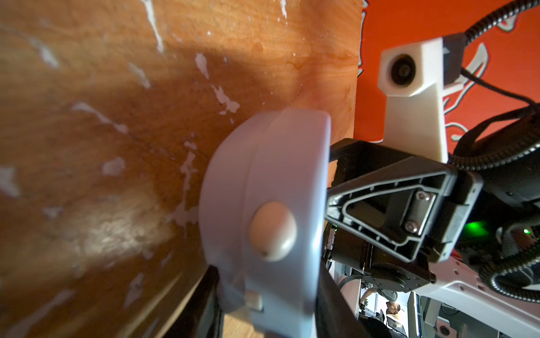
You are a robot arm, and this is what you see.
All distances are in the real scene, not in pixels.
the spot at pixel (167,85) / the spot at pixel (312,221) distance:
6.9 centimeters
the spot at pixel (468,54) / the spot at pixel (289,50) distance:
49.3 centimeters
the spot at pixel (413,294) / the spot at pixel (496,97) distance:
43.1 centimeters
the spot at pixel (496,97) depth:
40.8 centimeters
